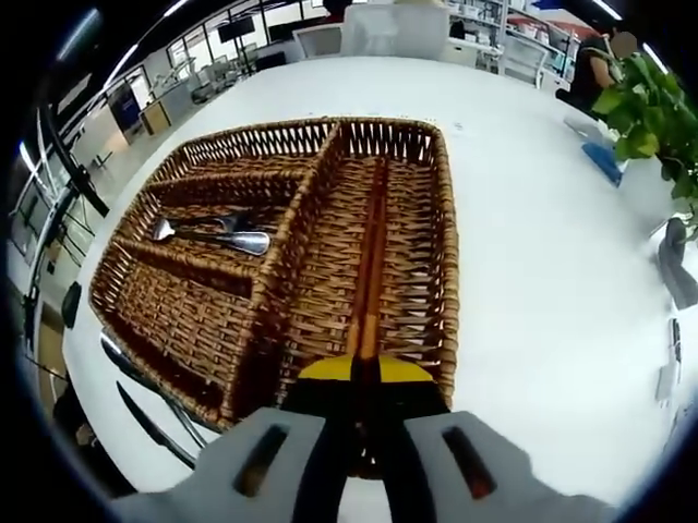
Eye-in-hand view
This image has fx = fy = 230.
point (x=456, y=373) z-depth (cm):
13
depth reading for point (x=290, y=325) (cm):
14
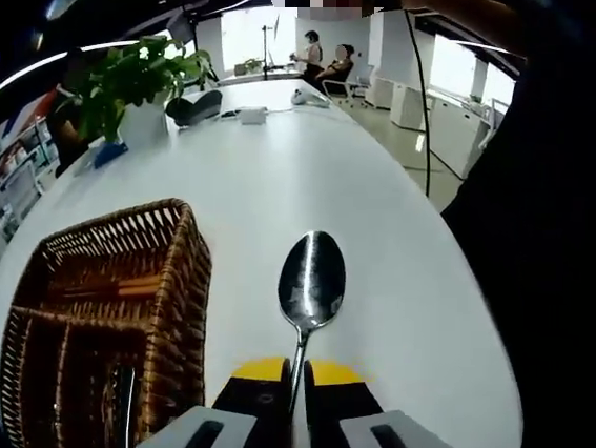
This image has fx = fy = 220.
point (x=204, y=382) z-depth (cm):
10
depth reading for point (x=417, y=131) (cm):
276
